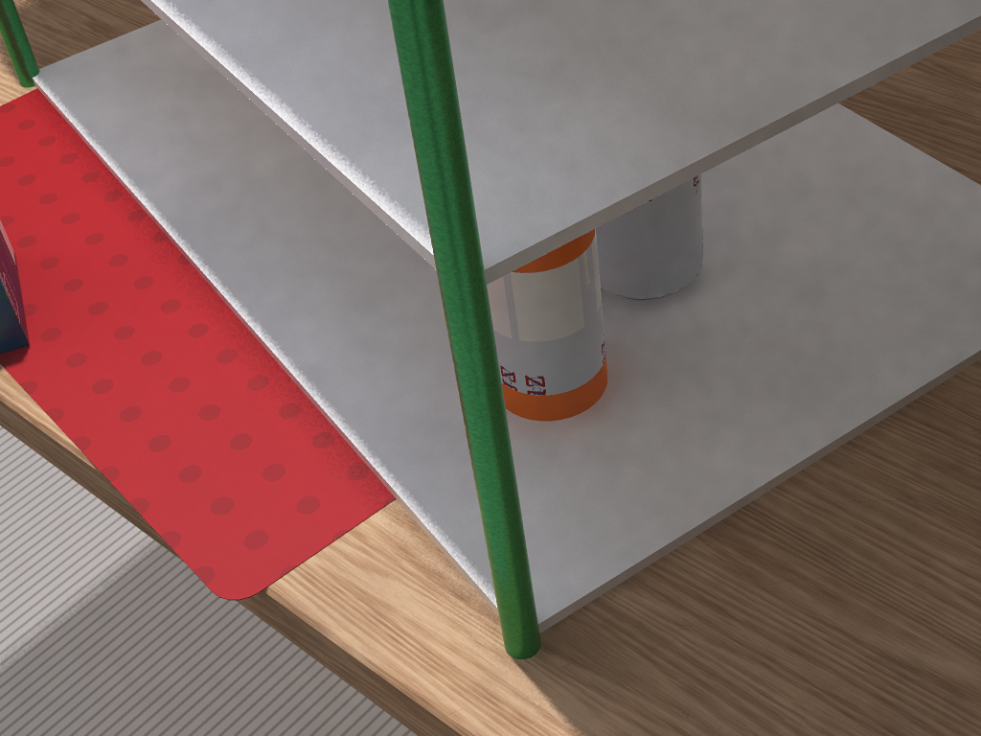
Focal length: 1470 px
(1) In this picture, how far from the camera is point 870,41? Answer in mm.
Solution: 481
(2) Has point 462,484 got more than 1000 millimetres of space between it and the camera?
Solution: No
(3) What's the camera depth reading for point 892,81? Answer in mm.
Solution: 764
(4) Which is further off, point 428,388 or point 73,231?
Solution: point 73,231
(5) For this image, determine the depth of point 849,397. Answer in mm.
Solution: 595
(6) Depth to point 763,380, please. Answer in mm.
Solution: 608
